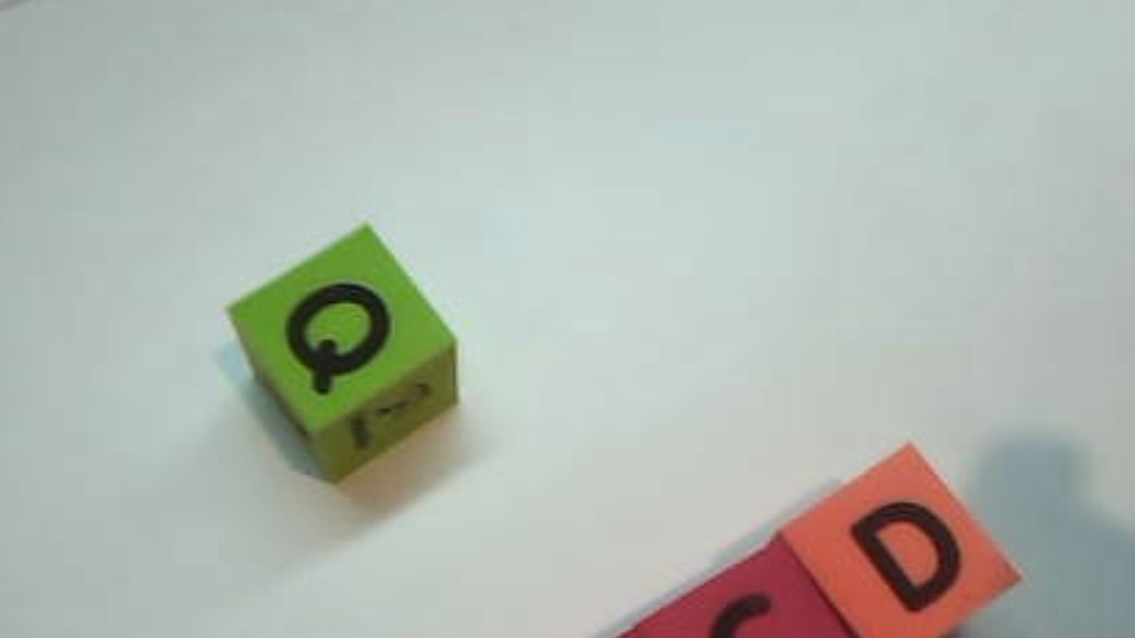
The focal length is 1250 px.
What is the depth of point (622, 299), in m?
0.44
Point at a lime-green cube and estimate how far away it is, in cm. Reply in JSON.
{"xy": [341, 335], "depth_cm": 37.9}
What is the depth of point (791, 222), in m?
0.46
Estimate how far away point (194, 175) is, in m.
0.45
